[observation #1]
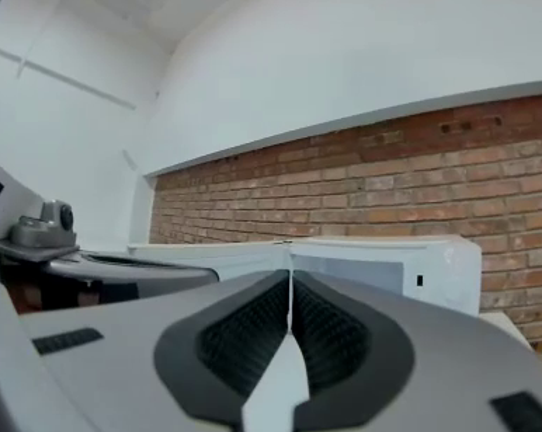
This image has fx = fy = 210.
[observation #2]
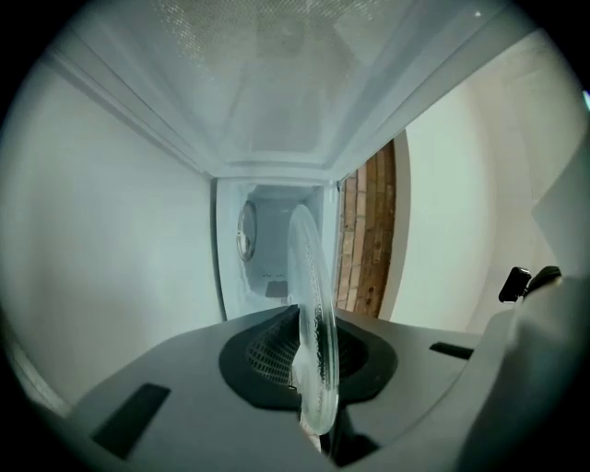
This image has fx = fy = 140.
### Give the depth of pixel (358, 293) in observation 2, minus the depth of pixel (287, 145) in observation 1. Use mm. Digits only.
-330

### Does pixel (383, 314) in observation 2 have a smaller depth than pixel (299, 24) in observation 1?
Yes.

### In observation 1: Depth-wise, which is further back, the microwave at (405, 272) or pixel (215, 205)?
pixel (215, 205)

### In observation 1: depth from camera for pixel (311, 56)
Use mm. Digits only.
790

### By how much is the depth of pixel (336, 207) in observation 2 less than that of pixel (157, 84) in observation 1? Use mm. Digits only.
1794

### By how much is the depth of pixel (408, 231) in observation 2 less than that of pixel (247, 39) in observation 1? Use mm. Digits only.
573

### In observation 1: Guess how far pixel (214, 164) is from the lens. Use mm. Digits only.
1424

